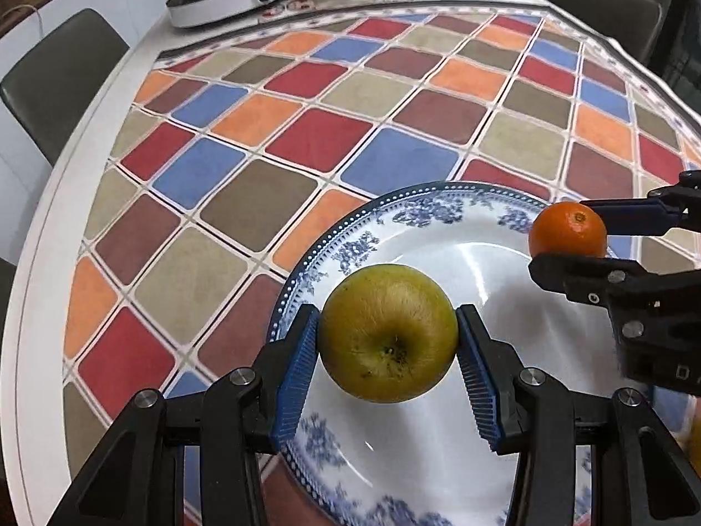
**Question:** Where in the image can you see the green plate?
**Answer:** Not in frame

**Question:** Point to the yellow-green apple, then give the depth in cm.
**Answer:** (389, 333), 9.4 centimetres

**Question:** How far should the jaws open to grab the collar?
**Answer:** No collar in this image

